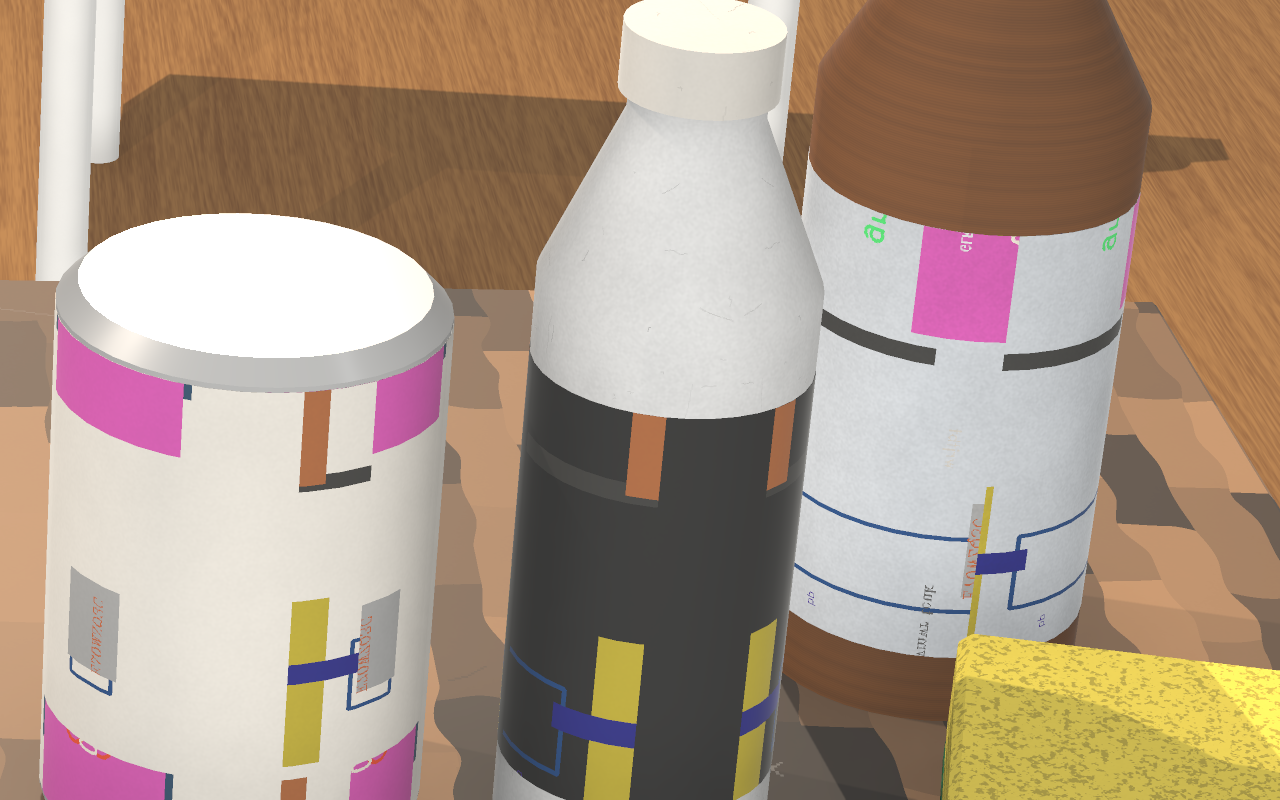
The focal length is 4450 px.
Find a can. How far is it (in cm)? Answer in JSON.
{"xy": [242, 514], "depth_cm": 80.5}
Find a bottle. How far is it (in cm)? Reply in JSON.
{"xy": [664, 435], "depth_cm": 81.6}
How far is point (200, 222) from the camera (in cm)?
85.0
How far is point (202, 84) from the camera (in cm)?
297.7
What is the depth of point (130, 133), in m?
2.888
